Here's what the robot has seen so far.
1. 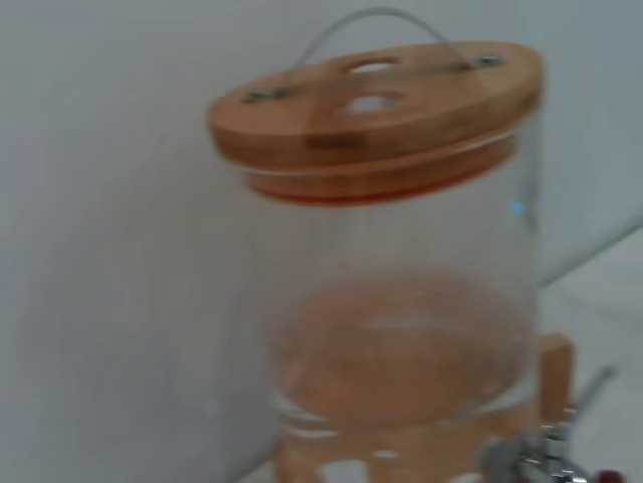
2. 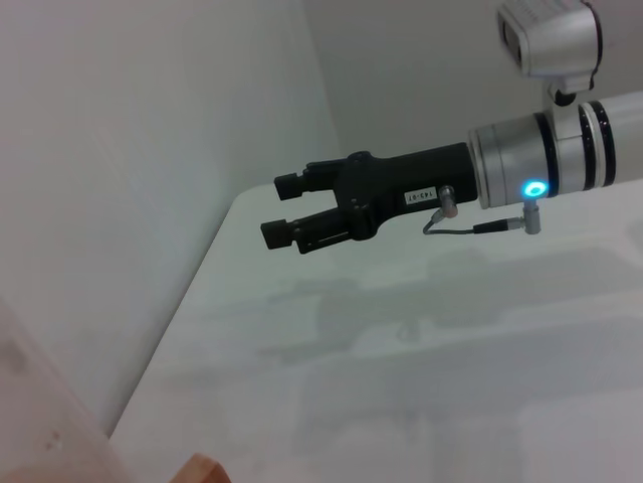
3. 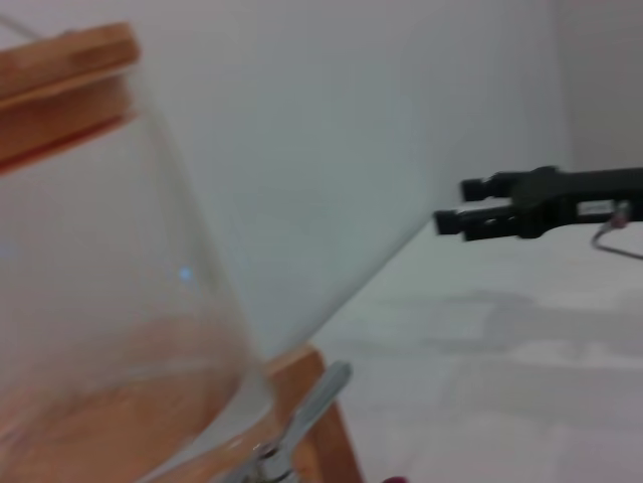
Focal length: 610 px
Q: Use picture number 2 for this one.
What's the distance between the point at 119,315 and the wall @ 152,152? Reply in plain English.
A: Straight-line distance, the point at 119,315 to the wall @ 152,152: 16.5 cm.
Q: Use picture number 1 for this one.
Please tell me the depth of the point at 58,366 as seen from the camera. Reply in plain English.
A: From where the picture was taken, the point at 58,366 is about 37.1 cm away.
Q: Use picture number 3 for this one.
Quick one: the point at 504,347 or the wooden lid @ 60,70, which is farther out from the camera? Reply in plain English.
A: Of the wooden lid @ 60,70 and the point at 504,347, the camera is farther from the point at 504,347.
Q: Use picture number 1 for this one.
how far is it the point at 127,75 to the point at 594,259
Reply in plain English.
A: The straight-line distance between the point at 127,75 and the point at 594,259 is 54.6 cm.
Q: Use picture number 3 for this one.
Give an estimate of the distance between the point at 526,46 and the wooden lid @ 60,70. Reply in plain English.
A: The actual distance between the point at 526,46 and the wooden lid @ 60,70 is close to 90.2 cm.
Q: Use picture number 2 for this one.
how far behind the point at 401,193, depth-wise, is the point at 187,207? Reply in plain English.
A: How much farther the point at 187,207 is than the point at 401,193 from the camera: 25.5 cm.
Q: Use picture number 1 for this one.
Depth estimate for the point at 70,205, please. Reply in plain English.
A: The camera sees the point at 70,205 at a depth of 34.5 cm.
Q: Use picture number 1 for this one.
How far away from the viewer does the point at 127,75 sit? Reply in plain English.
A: The point at 127,75 is at a depth of 34.0 cm.
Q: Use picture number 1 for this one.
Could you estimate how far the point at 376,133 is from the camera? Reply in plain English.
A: As far as I can tell, the point at 376,133 is 21.1 cm from the camera.
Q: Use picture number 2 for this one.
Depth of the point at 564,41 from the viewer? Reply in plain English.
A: The point at 564,41 has a depth from the camera of 31.5 cm.
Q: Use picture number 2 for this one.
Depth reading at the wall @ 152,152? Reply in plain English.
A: The z-distance from the camera to the wall @ 152,152 is 59.7 cm.
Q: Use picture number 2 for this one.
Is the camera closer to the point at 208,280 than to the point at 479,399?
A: No
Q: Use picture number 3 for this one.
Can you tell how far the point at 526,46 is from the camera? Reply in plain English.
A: The depth of the point at 526,46 is 95.5 cm.
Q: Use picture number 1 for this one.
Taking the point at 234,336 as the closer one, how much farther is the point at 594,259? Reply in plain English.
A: The depth of the point at 594,259 exceeds that of the point at 234,336 by 24.6 cm.
